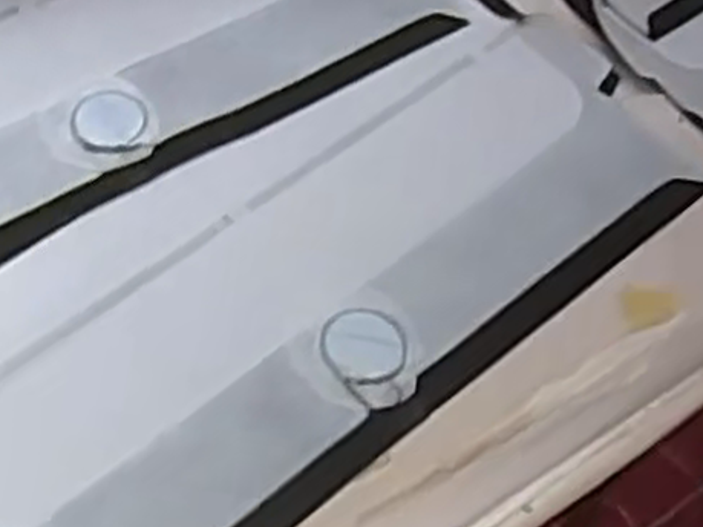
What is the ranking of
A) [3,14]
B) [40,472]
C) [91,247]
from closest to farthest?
1. [40,472]
2. [91,247]
3. [3,14]

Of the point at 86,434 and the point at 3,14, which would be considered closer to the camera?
the point at 86,434

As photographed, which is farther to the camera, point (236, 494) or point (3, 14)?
point (3, 14)

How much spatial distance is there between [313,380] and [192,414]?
3.3 cm

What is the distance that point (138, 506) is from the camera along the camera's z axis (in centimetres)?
27.6

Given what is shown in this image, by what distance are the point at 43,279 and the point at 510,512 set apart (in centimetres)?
13.9

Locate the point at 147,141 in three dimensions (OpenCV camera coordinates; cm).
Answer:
(-5.8, -3.5, 32.7)

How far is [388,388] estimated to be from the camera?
0.302 m

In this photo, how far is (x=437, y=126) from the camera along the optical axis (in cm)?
35.3

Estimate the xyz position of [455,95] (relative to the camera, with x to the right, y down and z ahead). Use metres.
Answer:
(0.030, -0.050, 0.357)

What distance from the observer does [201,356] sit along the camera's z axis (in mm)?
300

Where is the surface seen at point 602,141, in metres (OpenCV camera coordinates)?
(0.072, -0.036, 0.357)

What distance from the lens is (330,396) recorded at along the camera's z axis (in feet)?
0.984

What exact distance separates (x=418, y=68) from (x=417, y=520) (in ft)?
0.450

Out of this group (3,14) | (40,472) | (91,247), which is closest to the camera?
(40,472)

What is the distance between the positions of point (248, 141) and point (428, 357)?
80mm

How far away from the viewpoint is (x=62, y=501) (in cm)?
27.3

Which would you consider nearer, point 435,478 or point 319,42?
point 435,478

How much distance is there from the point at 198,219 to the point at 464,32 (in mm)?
109

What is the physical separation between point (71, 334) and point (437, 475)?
3.89 inches

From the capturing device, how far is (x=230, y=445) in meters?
0.289

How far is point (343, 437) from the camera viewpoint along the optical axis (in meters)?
0.294

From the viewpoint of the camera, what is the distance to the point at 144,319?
0.302m
